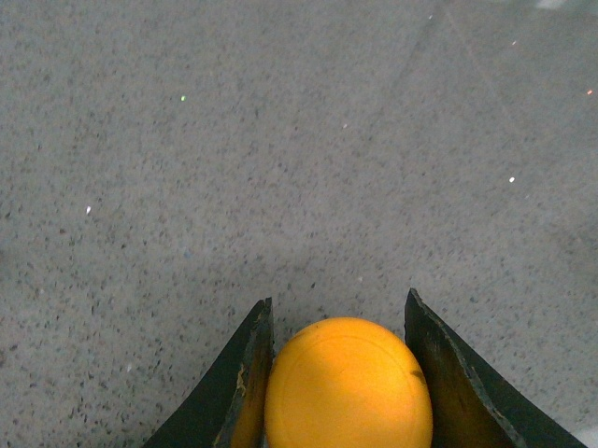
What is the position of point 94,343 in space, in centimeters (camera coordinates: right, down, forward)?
(-9.1, 5.1, 16.5)

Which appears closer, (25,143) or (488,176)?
(25,143)

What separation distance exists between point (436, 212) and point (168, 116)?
18.9 centimetres

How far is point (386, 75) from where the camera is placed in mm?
322

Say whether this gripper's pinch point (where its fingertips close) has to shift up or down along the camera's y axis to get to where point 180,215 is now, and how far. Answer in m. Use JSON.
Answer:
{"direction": "up", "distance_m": 0.029}

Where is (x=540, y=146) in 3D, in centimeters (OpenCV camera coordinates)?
(20.7, -7.2, 31.7)

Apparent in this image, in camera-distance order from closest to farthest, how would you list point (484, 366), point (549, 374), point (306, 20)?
point (484, 366) → point (549, 374) → point (306, 20)

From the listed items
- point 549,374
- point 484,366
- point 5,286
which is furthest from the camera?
point 549,374

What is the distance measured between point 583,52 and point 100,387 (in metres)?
0.568

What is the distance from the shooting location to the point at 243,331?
0.259ft

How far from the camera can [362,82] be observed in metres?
0.308

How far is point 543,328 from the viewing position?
0.220 m

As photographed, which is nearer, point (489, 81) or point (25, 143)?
point (25, 143)

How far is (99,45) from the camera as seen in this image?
0.864 feet

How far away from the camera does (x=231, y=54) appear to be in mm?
291

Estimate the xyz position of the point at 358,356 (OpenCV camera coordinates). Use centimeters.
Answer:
(1.3, 2.8, 8.2)

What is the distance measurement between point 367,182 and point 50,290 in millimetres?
189

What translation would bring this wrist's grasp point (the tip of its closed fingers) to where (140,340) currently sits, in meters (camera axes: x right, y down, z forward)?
(-0.081, 0.029, 0.068)

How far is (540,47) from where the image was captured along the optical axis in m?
0.416

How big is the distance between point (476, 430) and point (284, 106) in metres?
0.247

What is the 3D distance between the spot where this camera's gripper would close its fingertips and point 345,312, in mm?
101

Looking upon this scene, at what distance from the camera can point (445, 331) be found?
0.081 m

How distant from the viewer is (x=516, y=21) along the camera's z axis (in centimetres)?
43.6

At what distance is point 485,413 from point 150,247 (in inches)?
6.76

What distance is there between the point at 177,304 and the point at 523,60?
1.385ft

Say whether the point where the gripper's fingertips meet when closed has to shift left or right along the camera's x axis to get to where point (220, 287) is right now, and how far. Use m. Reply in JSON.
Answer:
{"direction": "left", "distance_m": 0.049}

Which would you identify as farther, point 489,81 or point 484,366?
point 489,81
